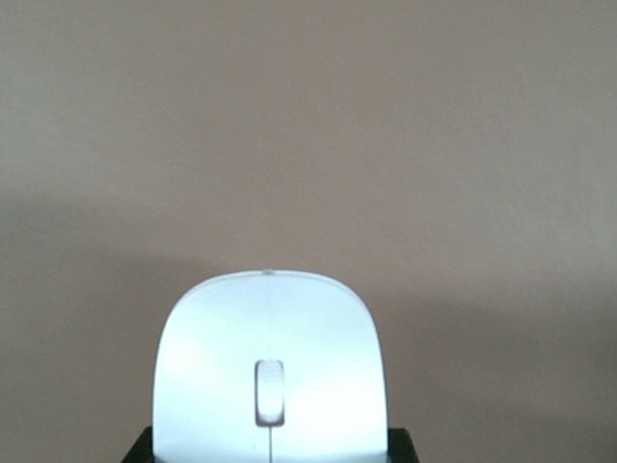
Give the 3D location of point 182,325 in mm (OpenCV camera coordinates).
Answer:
(-31, 23, 140)

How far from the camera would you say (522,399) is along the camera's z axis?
0.241 meters

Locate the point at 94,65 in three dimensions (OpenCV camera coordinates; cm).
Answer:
(-8.8, -6.8, 23.7)

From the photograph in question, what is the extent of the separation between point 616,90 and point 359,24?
11.1cm

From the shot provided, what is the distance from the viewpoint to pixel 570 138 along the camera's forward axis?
0.786 ft

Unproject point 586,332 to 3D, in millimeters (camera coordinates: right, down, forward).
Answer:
(120, 44, 241)

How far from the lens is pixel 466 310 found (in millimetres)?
240

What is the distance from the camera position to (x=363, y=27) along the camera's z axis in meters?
0.238

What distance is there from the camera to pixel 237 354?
0.136m

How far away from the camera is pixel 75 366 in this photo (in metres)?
0.238

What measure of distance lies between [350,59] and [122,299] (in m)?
0.137

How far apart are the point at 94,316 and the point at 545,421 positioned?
19.8cm

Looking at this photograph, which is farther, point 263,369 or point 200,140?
point 200,140

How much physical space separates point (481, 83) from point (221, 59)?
108mm

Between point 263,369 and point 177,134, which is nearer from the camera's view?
point 263,369

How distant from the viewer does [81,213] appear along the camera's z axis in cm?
23.7

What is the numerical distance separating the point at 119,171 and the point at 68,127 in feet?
0.091

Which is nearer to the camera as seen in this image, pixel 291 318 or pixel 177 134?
pixel 291 318

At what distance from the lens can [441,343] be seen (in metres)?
0.240

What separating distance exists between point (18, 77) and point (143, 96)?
2.04 inches

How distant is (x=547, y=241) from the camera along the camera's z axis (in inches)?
9.45
